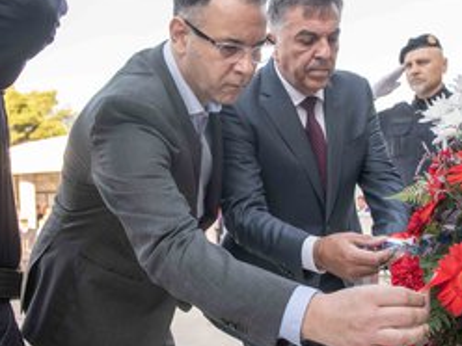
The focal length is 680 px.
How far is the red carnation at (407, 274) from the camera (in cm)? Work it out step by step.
Edges: (407, 253), (408, 288)
True size ≈ 7.0 cm
Size in pixels = sqrt((408 - 407)^2 + (288 - 253)^2) = 35 px
Depth = focal length * true size / size in pixels = 680 * 7.0 / 35 = 136.0 cm
